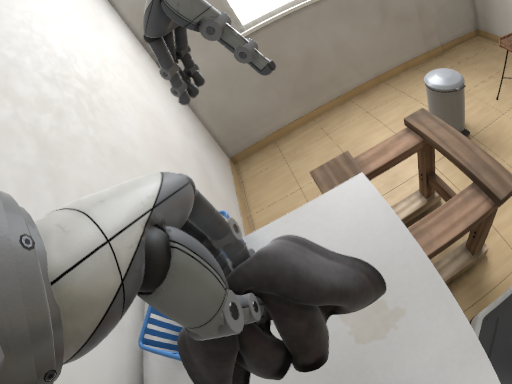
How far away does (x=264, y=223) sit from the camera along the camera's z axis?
1601mm

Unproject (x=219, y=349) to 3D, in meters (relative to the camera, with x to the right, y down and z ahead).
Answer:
(-0.024, 0.104, 0.149)

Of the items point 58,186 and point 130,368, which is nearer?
point 130,368

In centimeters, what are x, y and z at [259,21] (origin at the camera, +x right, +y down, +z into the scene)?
(2.4, -119.1, 154.7)

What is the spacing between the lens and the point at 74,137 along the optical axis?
55.6cm

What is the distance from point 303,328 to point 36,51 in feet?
2.958

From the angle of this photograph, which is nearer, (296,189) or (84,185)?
(84,185)

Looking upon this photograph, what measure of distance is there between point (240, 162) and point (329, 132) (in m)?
0.783

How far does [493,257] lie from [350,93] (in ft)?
5.448

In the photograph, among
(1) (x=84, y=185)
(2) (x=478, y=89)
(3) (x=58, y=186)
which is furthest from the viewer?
(2) (x=478, y=89)

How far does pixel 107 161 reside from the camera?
65.7 cm

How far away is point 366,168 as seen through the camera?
868mm

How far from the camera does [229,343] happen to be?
0.150 meters

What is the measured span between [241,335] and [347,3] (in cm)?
212.9

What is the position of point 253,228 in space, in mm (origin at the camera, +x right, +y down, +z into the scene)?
(-16, 229, 1619)

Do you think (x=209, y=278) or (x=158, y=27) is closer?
(x=209, y=278)

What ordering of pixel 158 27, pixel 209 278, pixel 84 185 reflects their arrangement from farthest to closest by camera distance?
pixel 84 185, pixel 158 27, pixel 209 278

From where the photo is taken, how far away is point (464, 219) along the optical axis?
560mm

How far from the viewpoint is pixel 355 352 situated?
0.891 feet

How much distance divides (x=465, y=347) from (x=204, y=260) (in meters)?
0.330

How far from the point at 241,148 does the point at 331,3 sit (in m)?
1.373

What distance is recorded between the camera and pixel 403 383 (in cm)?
21.3

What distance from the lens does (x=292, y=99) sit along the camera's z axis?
76.42 inches
